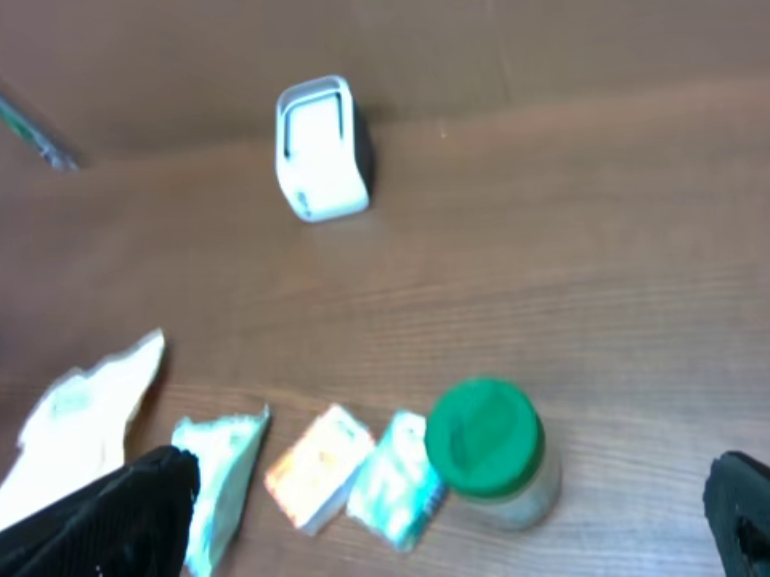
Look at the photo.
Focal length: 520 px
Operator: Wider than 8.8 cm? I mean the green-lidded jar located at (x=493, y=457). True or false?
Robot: false
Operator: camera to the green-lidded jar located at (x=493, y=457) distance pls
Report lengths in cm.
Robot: 27.6
